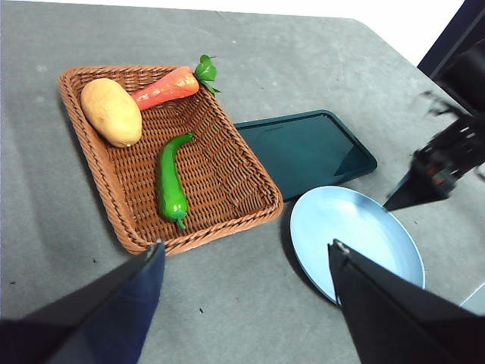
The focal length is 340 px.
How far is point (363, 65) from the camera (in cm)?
91.8
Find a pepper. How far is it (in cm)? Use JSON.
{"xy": [172, 201], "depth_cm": 38.9}
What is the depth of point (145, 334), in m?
0.110
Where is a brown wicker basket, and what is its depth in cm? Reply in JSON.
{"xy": [233, 195], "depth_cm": 45.7}
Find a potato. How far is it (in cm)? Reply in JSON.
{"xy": [110, 109], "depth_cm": 41.0}
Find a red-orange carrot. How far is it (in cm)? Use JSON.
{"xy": [179, 83], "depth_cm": 48.7}
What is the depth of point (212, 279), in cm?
39.2
